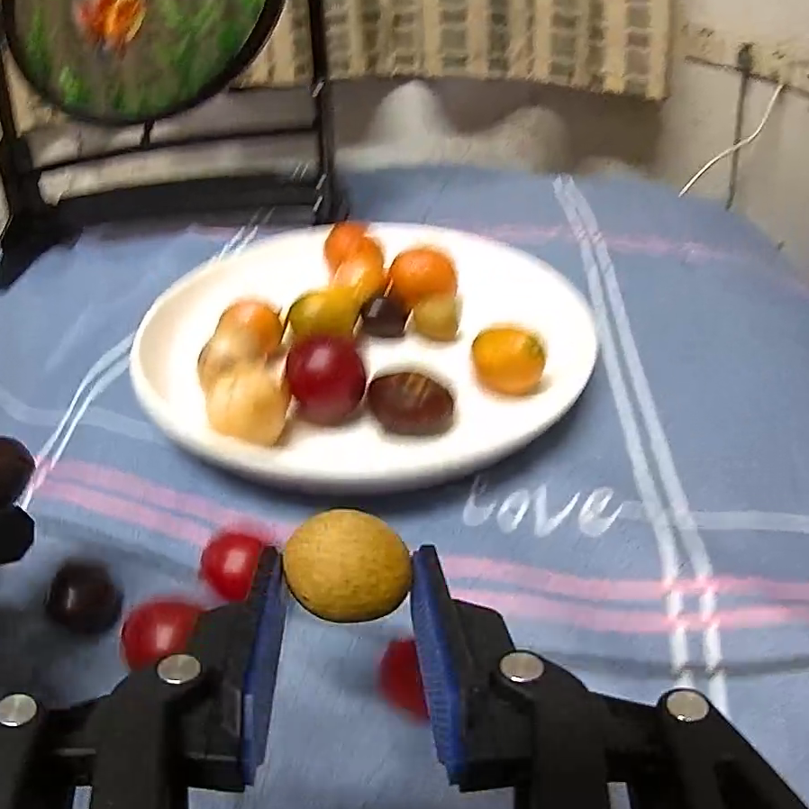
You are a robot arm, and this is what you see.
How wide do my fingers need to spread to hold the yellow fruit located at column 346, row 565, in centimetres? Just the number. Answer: 2.7
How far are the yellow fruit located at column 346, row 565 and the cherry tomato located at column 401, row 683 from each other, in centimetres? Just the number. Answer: 7.1
